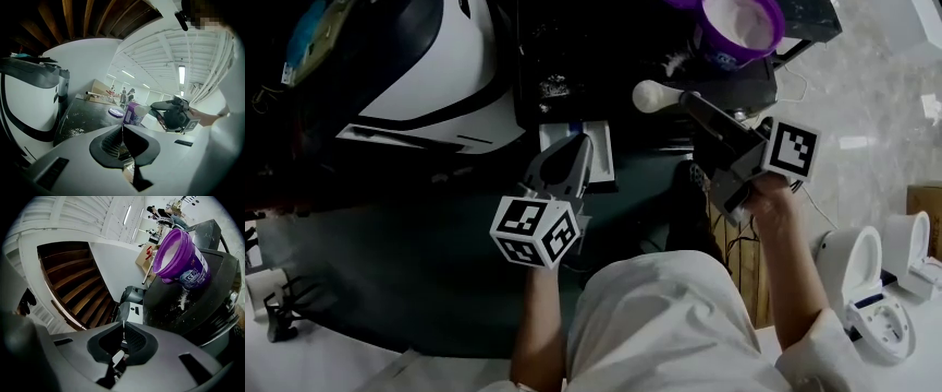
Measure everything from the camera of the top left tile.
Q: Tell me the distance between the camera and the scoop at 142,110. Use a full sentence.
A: From the viewpoint of this photo, the scoop at 142,110 is 0.190 m away.
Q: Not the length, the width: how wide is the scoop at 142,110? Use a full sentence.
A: The scoop at 142,110 is approximately 0.036 m in width.
